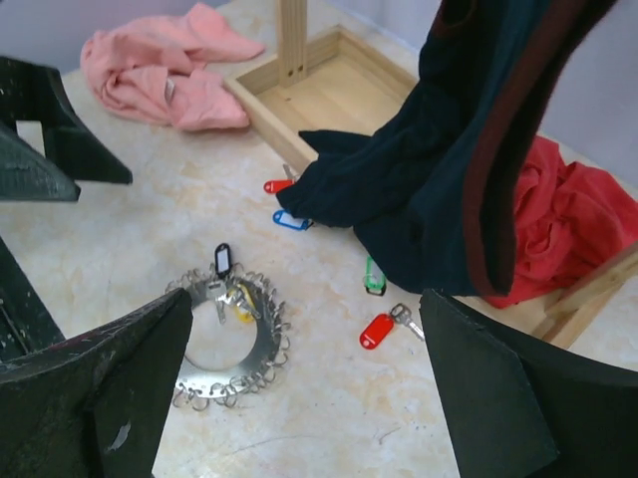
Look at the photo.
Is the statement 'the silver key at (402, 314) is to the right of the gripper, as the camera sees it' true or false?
True.
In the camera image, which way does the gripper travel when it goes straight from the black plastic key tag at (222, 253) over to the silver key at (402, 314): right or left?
Right.
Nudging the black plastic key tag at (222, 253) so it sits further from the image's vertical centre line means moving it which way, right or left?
Left.
